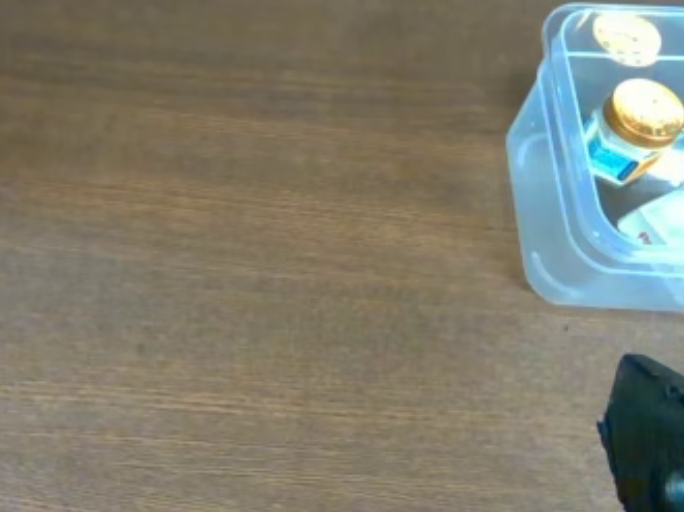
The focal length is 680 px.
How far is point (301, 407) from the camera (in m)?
0.327
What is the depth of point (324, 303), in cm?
35.3
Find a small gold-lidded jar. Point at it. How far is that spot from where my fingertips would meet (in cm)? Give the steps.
Where the fingertips would meet: pixel (282, 395), depth ≈ 9.5 cm
Small gold-lidded jar: pixel (633, 127), depth ≈ 35.2 cm
Forward = object depth − fingertip depth = 35.2 − 9.5 = 25.7 cm
Right of the fingertips ≈ 18.1 cm
Down from the fingertips ≈ -4.9 cm
Total distance = √(forward² + right² + down²) = √(25.7² + 18.1² + (-4.9)²) = 31.8 cm
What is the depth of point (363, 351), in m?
0.342
